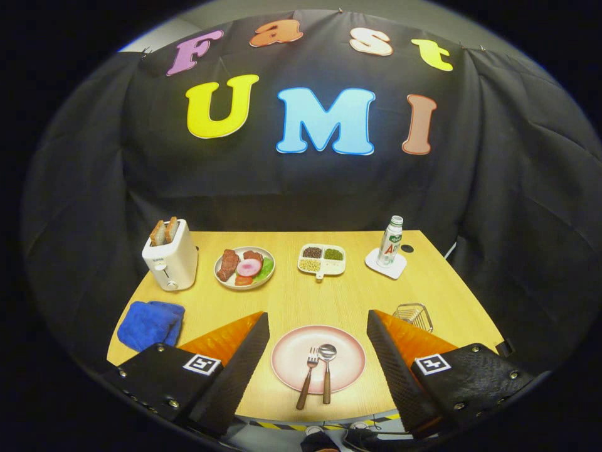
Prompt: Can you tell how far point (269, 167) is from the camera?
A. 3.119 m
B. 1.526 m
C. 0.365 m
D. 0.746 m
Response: D

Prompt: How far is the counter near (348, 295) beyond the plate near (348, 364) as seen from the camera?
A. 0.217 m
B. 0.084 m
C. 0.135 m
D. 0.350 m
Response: A

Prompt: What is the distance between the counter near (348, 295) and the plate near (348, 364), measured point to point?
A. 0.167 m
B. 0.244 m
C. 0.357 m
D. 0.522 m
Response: B

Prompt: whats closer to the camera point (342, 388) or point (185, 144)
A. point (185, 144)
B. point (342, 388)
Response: B

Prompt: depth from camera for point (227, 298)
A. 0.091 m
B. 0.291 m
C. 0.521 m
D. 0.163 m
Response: C

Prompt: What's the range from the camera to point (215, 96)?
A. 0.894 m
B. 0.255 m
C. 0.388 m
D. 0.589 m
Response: D

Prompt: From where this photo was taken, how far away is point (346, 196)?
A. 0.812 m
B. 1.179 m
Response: A

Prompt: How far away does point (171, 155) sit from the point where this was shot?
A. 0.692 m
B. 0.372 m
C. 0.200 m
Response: A

